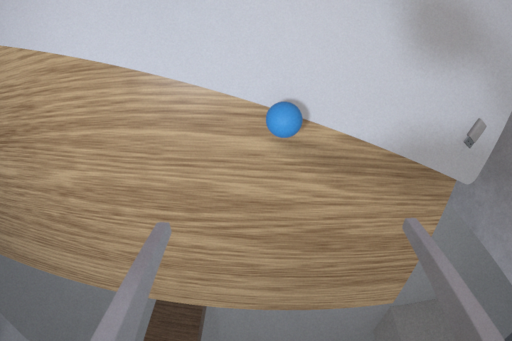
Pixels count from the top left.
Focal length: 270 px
If the jaws kept going straight ahead, would they pass within 40 millimeters of the ball? (Y/N) Y
How far must I push the gripper forward so the fingertips line up with the plug? Measure in mm. 136 millimeters
Is the surface at [380, 148] at a distance of less than 300 millimeters from the tips of the gripper fingers? (Y/N) Y
Please report the distance between the fingertips and the surface at [429, 111]. Measure in mm. 213 millimeters
Is the plug right of the gripper or left of it? Right
what's the side-to-side gap from the fingers to the surface at [128, 193]
Measure in mm. Left: 174 millimeters
What's the approach distance from the fingertips to the ball? Measure in mm. 113 millimeters
